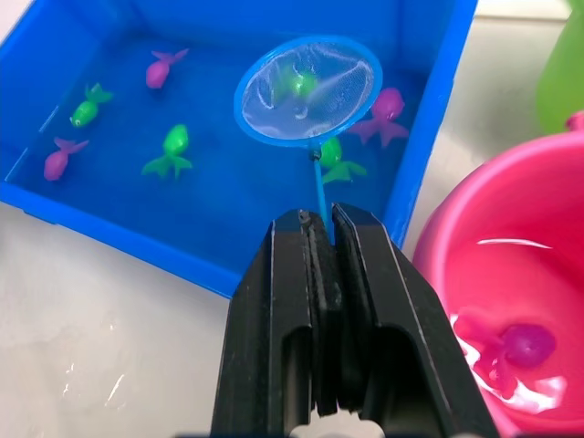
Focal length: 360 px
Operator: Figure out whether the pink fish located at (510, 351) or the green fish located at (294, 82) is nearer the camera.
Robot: The pink fish
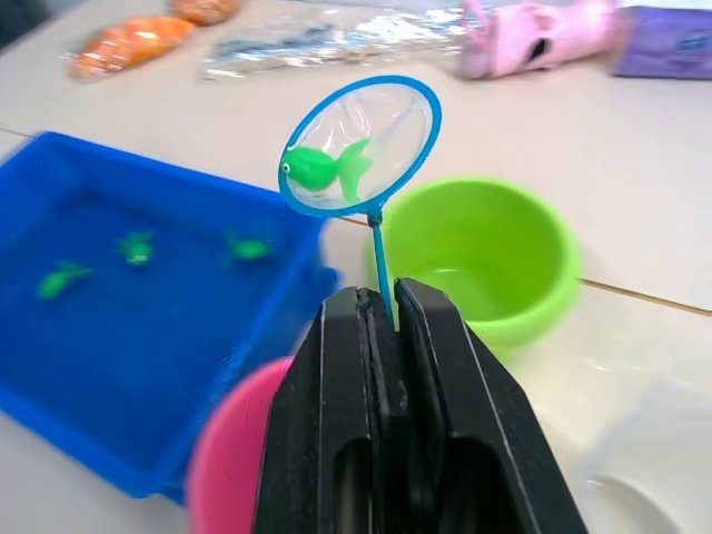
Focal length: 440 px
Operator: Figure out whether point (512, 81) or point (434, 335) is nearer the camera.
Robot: Point (434, 335)
